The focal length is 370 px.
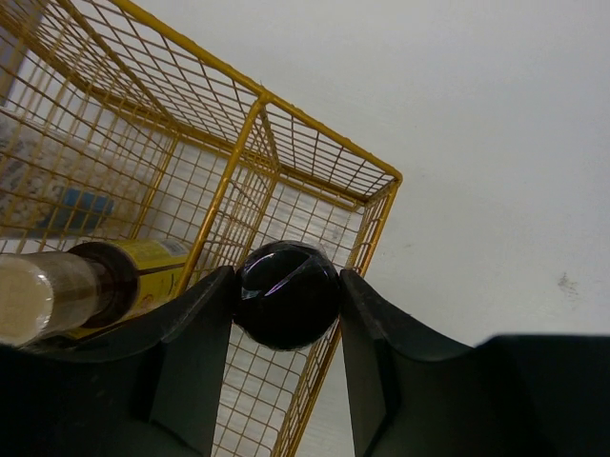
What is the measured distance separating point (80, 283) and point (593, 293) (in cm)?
36.1

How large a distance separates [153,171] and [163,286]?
0.146 m

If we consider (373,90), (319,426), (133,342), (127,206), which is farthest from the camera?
(373,90)

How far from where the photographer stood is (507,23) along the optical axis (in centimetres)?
31.9

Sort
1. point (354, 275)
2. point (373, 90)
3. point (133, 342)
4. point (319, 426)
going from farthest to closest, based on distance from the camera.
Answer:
point (373, 90) → point (319, 426) → point (354, 275) → point (133, 342)

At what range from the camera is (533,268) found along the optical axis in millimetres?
302

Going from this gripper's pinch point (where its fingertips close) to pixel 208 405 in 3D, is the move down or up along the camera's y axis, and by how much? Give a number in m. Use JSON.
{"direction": "down", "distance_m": 0.032}

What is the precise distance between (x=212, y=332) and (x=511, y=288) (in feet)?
0.900

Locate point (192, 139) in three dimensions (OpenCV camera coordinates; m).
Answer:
(-0.090, -0.078, 0.305)

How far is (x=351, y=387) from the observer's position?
0.381 ft

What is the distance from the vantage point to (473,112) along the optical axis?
31.2 cm

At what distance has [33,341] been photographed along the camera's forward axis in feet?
0.361

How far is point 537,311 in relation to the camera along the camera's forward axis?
0.981ft

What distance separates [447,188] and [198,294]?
9.93 inches

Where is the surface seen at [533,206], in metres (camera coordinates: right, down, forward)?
(0.192, -0.024, 0.306)

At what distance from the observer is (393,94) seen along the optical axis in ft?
1.023

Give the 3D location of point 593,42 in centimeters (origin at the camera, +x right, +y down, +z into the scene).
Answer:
(25.3, -16.6, 31.9)

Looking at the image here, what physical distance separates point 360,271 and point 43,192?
0.484 ft

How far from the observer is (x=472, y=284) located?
300 millimetres

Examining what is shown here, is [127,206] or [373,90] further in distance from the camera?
[373,90]

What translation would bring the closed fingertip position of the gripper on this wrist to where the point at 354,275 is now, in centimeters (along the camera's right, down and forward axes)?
(2.5, -0.2, -1.5)

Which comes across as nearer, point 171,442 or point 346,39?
point 171,442

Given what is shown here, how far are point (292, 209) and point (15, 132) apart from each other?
0.192 meters

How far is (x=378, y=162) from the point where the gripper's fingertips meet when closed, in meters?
0.070

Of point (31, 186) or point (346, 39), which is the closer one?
point (31, 186)

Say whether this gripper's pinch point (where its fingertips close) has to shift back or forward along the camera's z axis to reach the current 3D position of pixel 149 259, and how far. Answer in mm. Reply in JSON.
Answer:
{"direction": "forward", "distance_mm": 28}

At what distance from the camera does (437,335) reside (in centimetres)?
8.1
